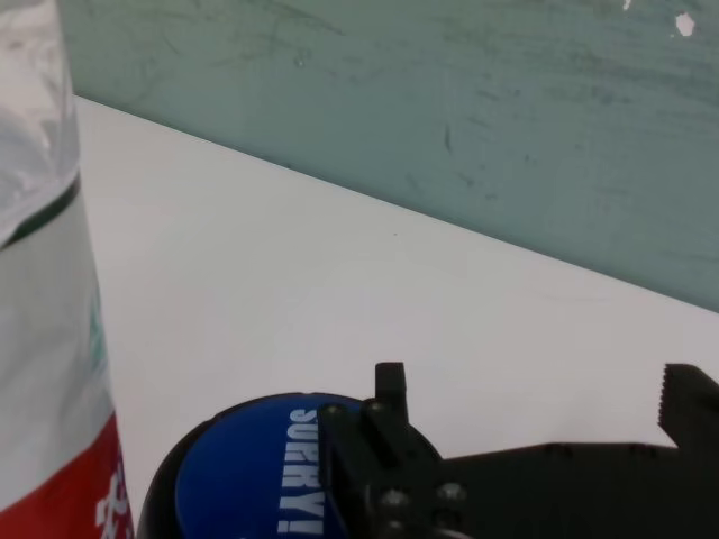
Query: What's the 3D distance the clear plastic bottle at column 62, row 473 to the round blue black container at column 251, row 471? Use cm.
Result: 7.5cm.
